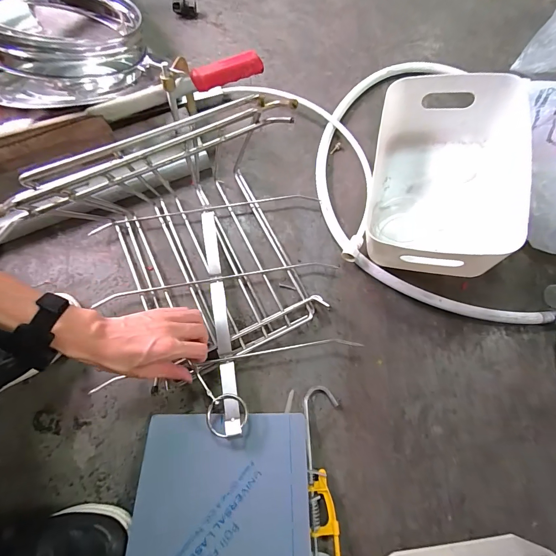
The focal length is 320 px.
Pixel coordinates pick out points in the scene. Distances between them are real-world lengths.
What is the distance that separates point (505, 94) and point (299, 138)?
0.34 m

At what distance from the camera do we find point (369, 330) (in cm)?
50.2

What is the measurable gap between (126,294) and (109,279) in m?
0.05

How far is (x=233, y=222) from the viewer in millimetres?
562

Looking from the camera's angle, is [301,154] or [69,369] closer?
[69,369]

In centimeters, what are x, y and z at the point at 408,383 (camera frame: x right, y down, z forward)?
(19.9, 16.1, 48.8)

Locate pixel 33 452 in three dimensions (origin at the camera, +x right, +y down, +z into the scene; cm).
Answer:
(-34.5, 24.6, 45.2)

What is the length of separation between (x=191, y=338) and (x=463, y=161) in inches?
21.56

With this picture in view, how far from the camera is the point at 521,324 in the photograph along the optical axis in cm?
50.6

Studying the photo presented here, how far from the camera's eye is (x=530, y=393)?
0.49m

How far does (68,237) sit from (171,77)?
31.2 centimetres

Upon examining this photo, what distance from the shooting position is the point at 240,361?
0.49 metres

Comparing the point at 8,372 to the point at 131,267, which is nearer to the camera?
the point at 8,372

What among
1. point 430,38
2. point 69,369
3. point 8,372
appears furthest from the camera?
point 430,38

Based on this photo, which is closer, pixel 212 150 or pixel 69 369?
pixel 69 369

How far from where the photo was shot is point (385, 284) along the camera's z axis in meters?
0.53

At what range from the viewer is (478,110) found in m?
0.54

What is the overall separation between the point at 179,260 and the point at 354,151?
387mm

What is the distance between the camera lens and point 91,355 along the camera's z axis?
377 millimetres

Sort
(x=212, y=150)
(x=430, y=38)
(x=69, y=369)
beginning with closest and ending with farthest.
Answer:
(x=69, y=369)
(x=212, y=150)
(x=430, y=38)

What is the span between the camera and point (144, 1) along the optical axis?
2.474 ft

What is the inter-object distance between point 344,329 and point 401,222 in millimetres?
211

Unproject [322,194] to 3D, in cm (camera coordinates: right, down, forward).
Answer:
(8.0, -15.1, 57.8)
